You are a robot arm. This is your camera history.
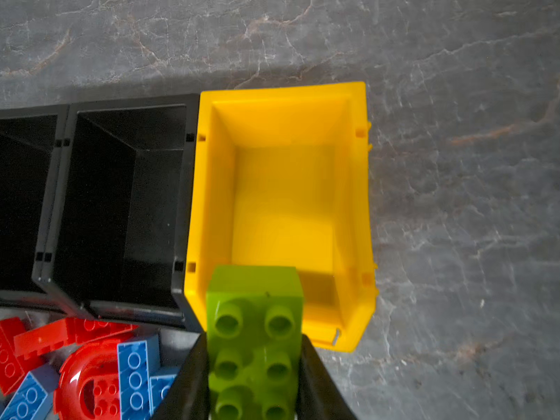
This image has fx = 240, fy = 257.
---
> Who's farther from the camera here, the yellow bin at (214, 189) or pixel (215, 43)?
Pixel (215, 43)
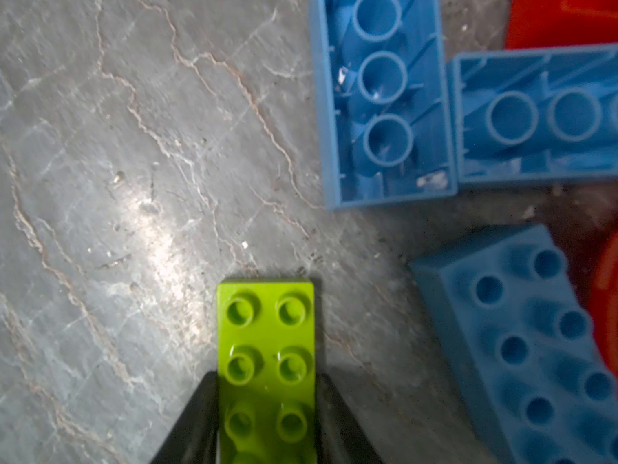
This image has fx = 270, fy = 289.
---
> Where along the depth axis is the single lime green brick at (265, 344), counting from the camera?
3.4 inches
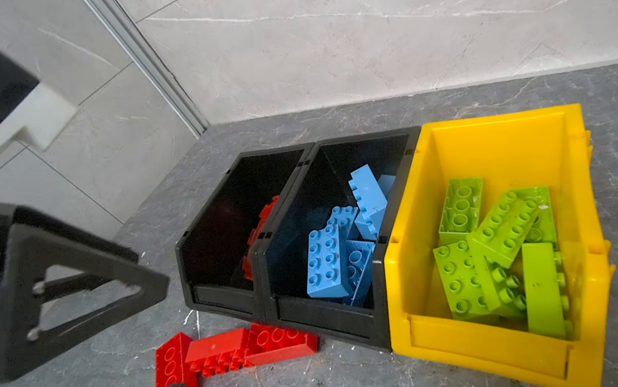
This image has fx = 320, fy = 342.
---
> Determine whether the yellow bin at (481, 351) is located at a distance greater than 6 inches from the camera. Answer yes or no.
Yes
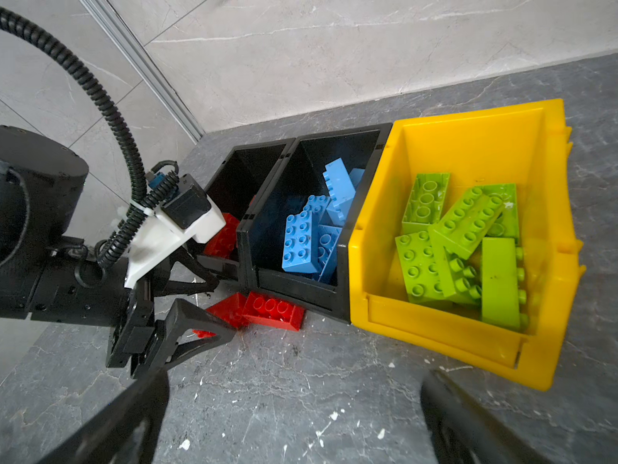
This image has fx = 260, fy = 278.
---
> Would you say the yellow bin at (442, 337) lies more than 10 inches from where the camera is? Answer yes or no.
No
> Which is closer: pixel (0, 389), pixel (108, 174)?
Pixel (0, 389)
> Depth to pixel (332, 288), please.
8.8 inches
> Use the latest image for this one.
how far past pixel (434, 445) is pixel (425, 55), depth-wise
12.5 inches
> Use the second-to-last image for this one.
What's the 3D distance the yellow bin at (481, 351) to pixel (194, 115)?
32.6 inches
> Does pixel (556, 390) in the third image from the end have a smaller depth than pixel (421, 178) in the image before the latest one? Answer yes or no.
Yes
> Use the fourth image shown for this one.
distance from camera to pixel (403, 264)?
9.0 inches
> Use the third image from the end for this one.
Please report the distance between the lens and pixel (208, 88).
3.7 inches
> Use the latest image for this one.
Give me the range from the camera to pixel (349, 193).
9.8 inches
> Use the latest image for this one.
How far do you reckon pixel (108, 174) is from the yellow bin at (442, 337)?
30.6 inches
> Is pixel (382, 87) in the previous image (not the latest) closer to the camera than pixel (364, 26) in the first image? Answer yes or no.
No
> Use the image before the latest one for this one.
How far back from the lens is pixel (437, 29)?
17.3 inches
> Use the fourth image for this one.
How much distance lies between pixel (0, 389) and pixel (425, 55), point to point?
35.8 inches
